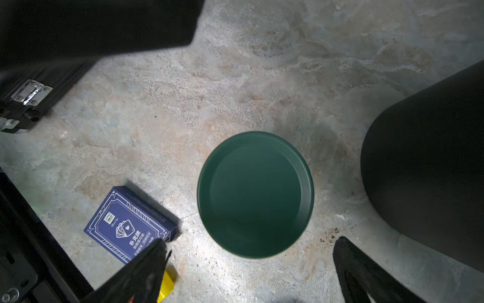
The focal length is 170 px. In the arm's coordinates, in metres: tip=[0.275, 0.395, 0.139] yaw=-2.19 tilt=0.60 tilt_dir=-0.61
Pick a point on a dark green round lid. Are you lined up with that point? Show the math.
Dark green round lid: pixel (256, 191)
Where the gripper would land if lowered vertically: (247, 228)
Offset right in the image ~ 0.006 m
Offset up in the image ~ 0.026 m
Image right, in the arm's axes = (cos(yaw), sin(yaw)) = (cos(-2.19), sin(-2.19)) = (-0.580, -0.814)
Image up, in the arm's axes = (-sin(yaw), cos(yaw)) = (0.814, -0.580)
Move = offset right * image right + offset up * image up = 0.006 * (-0.580, -0.814) + 0.026 * (0.814, -0.580) = (0.018, -0.020) m
New position = tip + move = (0.275, 0.395) + (0.018, -0.020) = (0.293, 0.375) m
Distance to move = sqrt(0.018**2 + (-0.020)**2) = 0.027 m
Lined up (within 0.02 m)? 0.027 >= 0.02, so no
